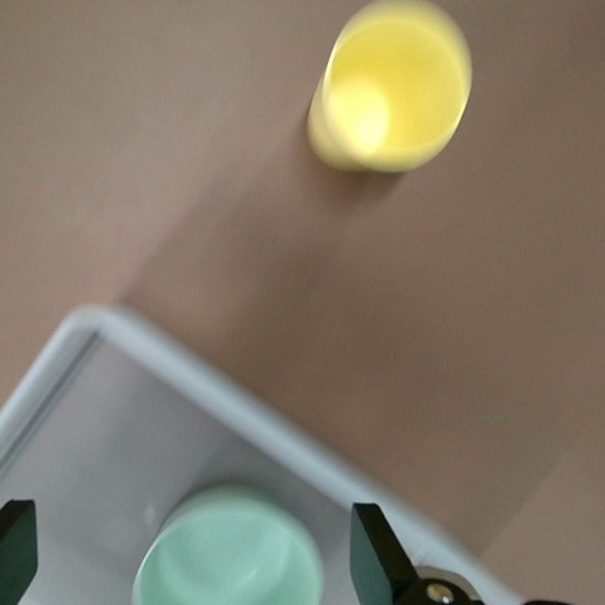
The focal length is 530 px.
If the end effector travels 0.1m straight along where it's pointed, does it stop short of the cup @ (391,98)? Yes
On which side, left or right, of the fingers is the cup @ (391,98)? Right
